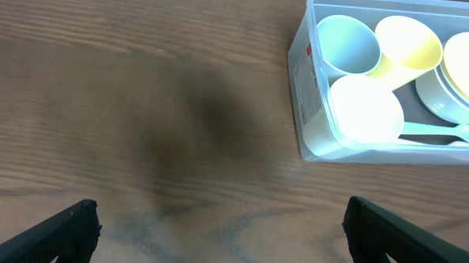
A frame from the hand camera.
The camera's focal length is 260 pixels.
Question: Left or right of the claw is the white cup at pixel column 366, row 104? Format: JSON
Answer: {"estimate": "right"}

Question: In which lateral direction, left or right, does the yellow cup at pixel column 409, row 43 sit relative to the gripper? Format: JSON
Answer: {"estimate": "right"}

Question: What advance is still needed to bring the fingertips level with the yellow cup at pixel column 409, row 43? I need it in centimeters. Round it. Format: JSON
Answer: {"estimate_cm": 24}

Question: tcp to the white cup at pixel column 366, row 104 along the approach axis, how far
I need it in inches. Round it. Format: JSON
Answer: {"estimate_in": 6}

